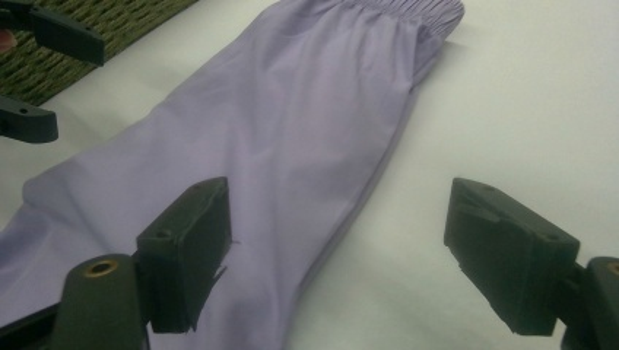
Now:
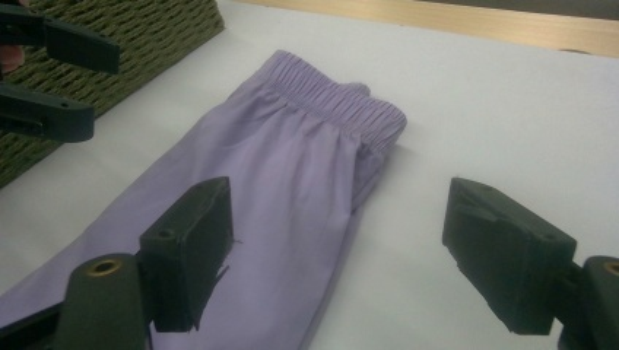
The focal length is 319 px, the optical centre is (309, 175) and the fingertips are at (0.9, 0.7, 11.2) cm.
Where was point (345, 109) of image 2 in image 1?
[403, 2]
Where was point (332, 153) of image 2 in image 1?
[391, 38]
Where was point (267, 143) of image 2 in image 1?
[326, 35]
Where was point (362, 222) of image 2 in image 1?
[419, 102]
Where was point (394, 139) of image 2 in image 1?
[453, 24]
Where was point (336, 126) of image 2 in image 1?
[394, 16]
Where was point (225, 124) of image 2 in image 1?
[284, 18]
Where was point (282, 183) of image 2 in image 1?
[343, 64]
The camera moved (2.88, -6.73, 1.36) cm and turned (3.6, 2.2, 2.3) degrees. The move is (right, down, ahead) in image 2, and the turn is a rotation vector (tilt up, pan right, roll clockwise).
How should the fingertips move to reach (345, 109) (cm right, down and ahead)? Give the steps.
Match in image 1: (403, 2)
Lens distortion: small
Without the rotation = (403, 2) rotated by (-3.6, -2.2, -2.3) degrees = (381, 25)
Parallax in y = 25 − 109 = -84 px
Pixels from centre = 25 − 175 = -150 px
Depth = (focal length × move down − pixels from centre × move ahead) / parallax = (319 × (-6.73) − (-150) × 1.36) / (-84) = (-2146.87 − (-204)) / (-84) = -1942.87 / (-84) = 23.1 cm
Right of the camera = (x − centre x) × depth / focal length = (345 − 309) × 23.1 / 319 = 2.6 cm
Down from the camera = (y − centre y) × depth / focal length = (109 − 175) × 23.1 / 319 = -4.8 cm
From the fingertips = (right, down, depth) − fingertips = (2.6, -4.8, 23.1) − (0.9, 0.7, 11.2) = (1.7, -5.5, 11.9) cm
Would closing now pinch that exact spot? no
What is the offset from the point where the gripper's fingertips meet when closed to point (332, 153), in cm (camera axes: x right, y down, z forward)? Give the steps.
Match in image 1: (391, 38)
Lens distortion: small
Without the rotation = (391, 38) rotated by (-3.6, -2.2, -2.3) degrees = (371, 59)
Parallax in y = 59 − 153 = -94 px
Pixels from centre = 59 − 175 = -116 px
Depth = (focal length × move down − pixels from centre × move ahead) / parallax = (319 × (-6.73) − (-116) × 1.36) / (-94) = (-2146.87 − (-157.76)) / (-94) = -1989.11 / (-94) = 21.2 cm
Right of the camera = (x − centre x) × depth / focal length = (332 − 309) × 21.2 / 319 = 1.5 cm
Down from the camera = (y − centre y) × depth / focal length = (153 − 175) × 21.2 / 319 = -1.5 cm
From the fingertips = (right, down, depth) − fingertips = (1.5, -1.5, 21.2) − (0.9, 0.7, 11.2) = (0.6, -2.2, 10.0) cm
Would closing now pinch that exact spot? no
